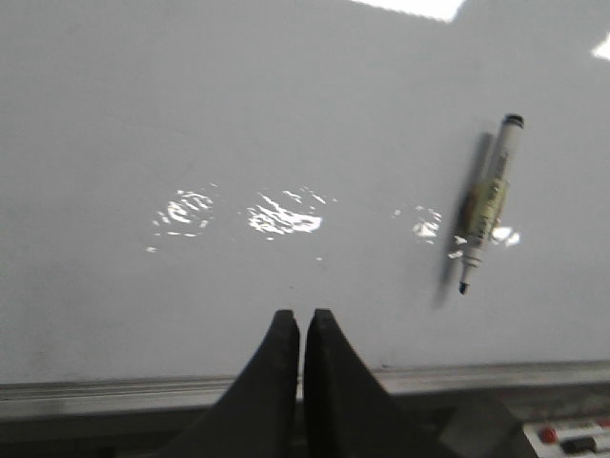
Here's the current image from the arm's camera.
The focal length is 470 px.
Q1. sideways offset the marker at (488,195) vs gripper
In millimeters, please. A rough figure will do. Leave out the unit. Count right as positive.
A1. 130

Q2. How far past the fingertips, in the pointing direction, is the marker at (488,195), in millimeters? A rough figure will do. Leave out the unit.
A2. 210

